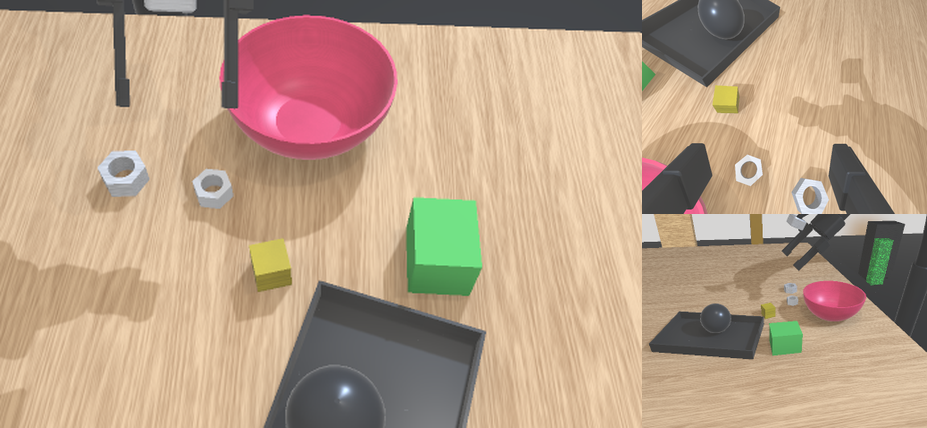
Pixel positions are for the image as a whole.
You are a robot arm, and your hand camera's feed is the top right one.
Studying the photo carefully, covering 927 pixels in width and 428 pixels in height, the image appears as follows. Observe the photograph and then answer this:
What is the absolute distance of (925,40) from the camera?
41.4cm

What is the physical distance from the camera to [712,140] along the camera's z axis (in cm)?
20.1

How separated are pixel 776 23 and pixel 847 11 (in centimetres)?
21.6

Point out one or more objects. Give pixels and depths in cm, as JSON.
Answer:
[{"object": "cube", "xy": [726, 99], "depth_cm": 19.6}, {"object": "tray", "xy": [698, 44], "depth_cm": 25.3}, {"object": "ball", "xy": [721, 17], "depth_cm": 21.5}, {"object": "nut", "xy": [738, 170], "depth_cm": 17.8}]

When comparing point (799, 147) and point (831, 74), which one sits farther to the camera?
point (831, 74)

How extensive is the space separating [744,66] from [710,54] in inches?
2.35

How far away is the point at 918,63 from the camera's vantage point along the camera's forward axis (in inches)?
14.35

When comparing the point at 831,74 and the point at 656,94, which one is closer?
the point at 656,94

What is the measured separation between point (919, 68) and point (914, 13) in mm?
248

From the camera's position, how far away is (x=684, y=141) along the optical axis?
0.634ft

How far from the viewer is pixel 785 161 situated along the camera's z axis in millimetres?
209

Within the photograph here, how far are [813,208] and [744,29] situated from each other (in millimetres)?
321

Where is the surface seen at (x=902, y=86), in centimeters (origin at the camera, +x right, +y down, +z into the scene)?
(26.2, -4.5, 31.9)

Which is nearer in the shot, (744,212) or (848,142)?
(744,212)

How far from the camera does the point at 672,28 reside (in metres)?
0.26

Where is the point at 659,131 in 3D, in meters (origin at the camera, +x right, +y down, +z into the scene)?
(-0.167, 0.033, 0.192)

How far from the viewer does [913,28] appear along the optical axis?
42.4cm

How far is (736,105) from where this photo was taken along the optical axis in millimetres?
198
